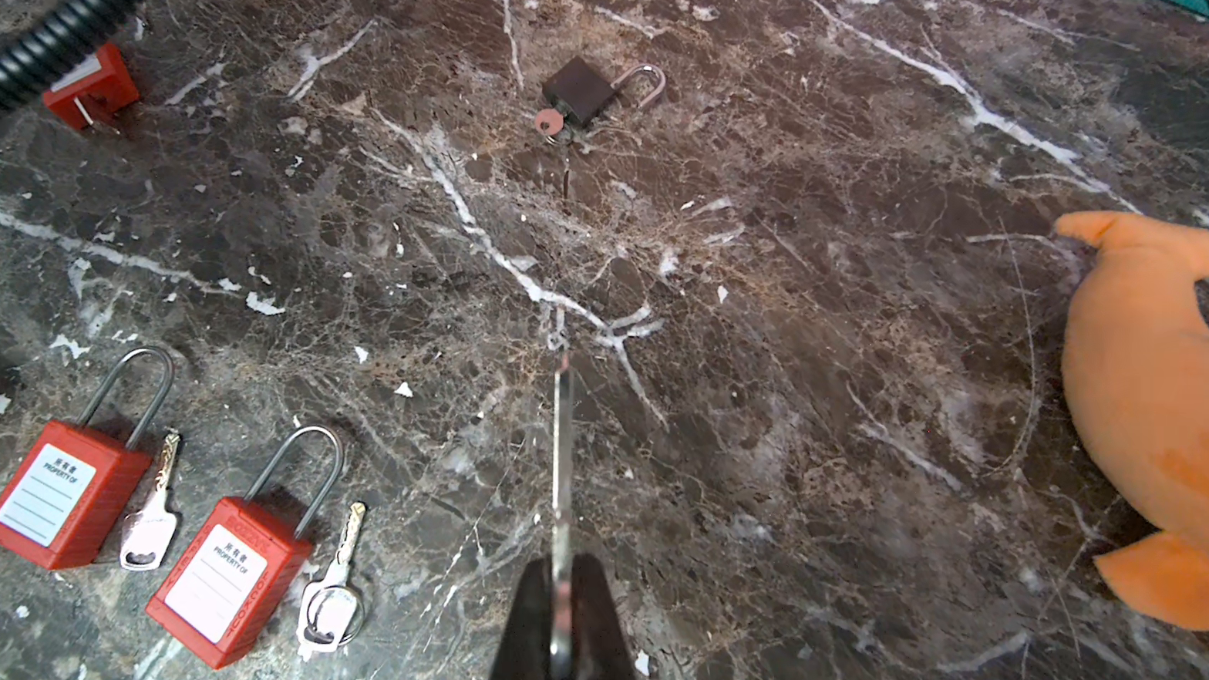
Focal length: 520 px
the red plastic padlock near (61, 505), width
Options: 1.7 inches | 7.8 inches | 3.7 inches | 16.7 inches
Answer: 1.7 inches
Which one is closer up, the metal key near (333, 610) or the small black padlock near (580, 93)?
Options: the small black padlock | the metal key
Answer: the metal key
